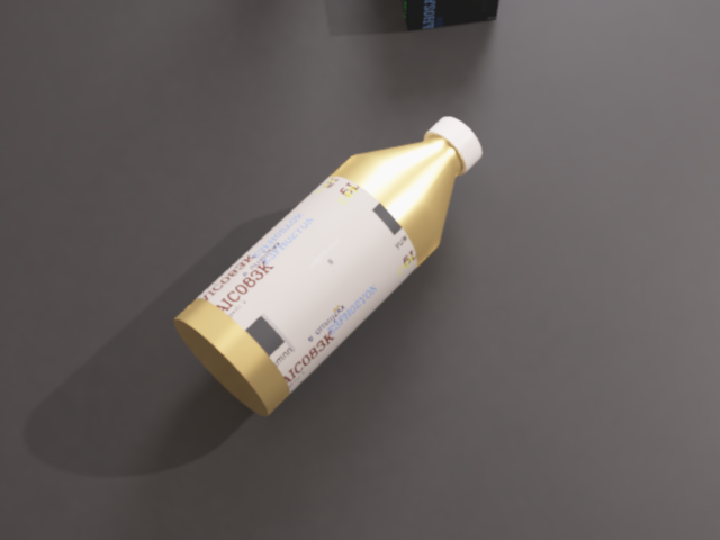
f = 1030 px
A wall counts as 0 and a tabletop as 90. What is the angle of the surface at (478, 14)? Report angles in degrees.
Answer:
0
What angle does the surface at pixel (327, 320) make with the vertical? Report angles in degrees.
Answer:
34
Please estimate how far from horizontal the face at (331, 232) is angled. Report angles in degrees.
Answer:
2
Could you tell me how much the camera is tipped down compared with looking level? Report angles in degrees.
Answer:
63
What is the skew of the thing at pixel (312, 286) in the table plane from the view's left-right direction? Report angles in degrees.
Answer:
47
